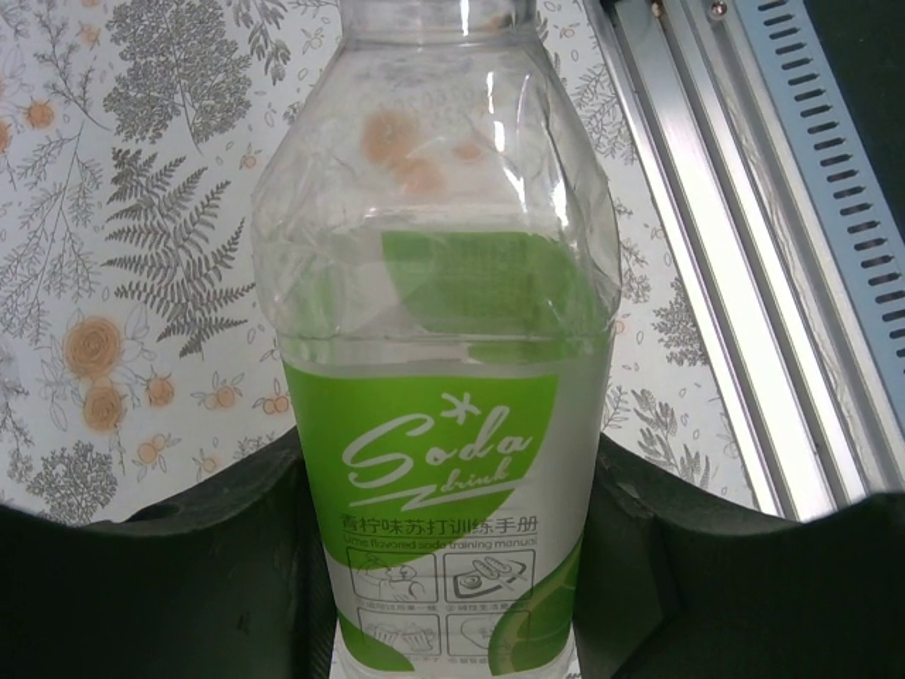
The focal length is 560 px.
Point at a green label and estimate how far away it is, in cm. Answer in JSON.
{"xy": [403, 451], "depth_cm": 8.1}
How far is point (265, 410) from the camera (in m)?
0.344
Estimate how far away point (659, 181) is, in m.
0.342
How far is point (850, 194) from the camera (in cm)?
33.1
